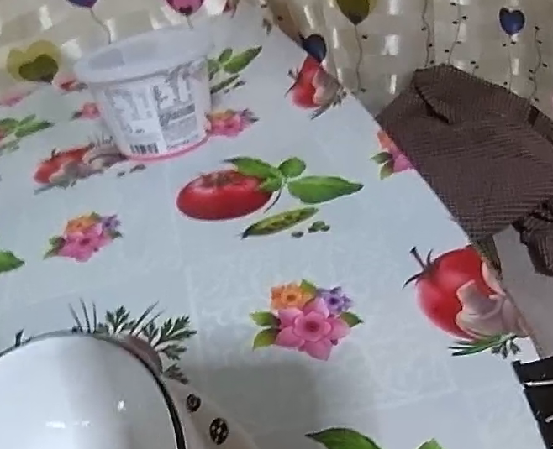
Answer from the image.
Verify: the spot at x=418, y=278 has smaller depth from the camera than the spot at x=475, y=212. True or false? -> true
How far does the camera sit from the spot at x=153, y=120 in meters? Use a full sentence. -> The spot at x=153, y=120 appears at a camera distance of 0.405 m.
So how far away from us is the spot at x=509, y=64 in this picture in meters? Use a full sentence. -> The camera is separated from the spot at x=509, y=64 by 0.765 m.
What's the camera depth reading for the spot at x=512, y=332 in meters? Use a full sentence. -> In camera coordinates, the spot at x=512, y=332 has a depth of 0.259 m.
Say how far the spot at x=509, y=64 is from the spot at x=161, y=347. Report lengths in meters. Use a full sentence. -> The Euclidean distance from the spot at x=509, y=64 to the spot at x=161, y=347 measures 0.756 m.
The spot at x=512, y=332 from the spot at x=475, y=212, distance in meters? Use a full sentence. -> The 3D distance between the spot at x=512, y=332 and the spot at x=475, y=212 comes to 0.351 m.
